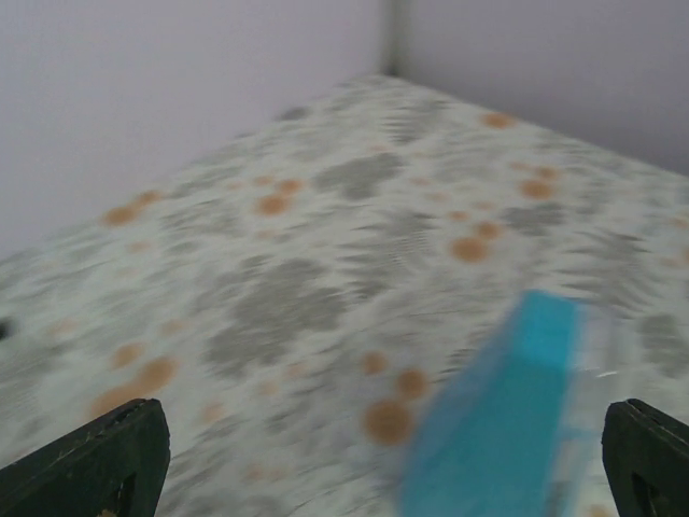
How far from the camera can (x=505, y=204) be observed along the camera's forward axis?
54.9 centimetres

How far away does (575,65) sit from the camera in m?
0.64

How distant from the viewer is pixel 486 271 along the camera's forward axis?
18.66 inches

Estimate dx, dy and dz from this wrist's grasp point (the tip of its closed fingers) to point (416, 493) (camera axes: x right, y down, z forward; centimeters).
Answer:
(3.4, 10.5, 17.8)

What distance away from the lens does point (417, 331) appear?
42.7 cm

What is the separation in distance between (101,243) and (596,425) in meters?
0.53

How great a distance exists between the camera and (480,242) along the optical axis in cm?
50.4

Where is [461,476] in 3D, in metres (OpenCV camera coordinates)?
(0.062, 0.115, 0.241)

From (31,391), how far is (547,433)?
41.2 centimetres

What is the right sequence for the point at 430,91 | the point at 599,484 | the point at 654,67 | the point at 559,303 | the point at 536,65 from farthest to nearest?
the point at 430,91 → the point at 536,65 → the point at 654,67 → the point at 599,484 → the point at 559,303

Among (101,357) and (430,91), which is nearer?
(101,357)

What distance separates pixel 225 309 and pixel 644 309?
404mm

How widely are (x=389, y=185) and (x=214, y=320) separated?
27.1 cm

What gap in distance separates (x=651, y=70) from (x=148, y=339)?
2.237 ft

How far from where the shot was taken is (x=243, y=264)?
1.646ft

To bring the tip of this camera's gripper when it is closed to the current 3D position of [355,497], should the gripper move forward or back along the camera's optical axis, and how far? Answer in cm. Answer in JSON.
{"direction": "forward", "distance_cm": 23.5}

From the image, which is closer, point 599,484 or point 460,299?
point 599,484

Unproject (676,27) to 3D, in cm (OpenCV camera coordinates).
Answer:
(40.8, -28.4, 53.8)

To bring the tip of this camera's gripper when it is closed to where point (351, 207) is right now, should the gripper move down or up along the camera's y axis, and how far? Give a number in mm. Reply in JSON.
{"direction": "up", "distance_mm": 95}

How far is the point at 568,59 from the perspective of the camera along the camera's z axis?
64.4cm

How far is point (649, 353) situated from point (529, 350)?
0.29 metres

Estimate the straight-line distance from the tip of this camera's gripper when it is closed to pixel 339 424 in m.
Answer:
0.29

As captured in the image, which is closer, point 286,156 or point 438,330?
point 438,330

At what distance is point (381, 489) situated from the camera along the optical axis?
1.088 ft

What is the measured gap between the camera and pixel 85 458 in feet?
0.24

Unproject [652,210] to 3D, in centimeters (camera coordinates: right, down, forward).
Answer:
(36.7, -5.7, 52.5)

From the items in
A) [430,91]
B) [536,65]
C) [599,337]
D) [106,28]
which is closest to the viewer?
[599,337]
